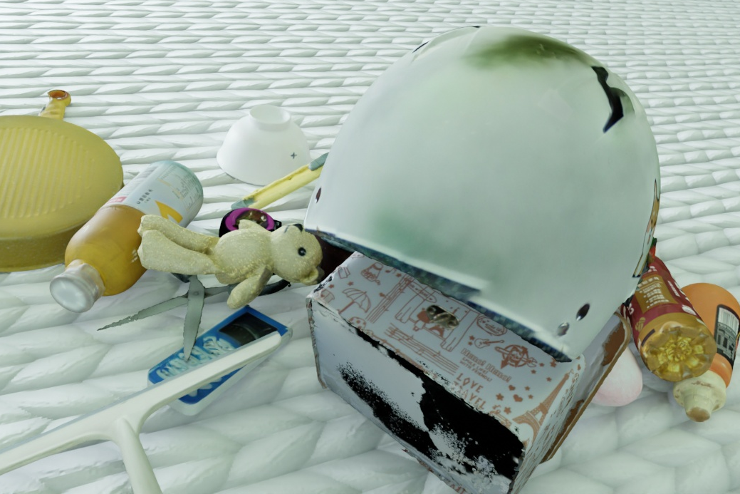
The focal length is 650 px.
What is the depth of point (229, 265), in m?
0.520
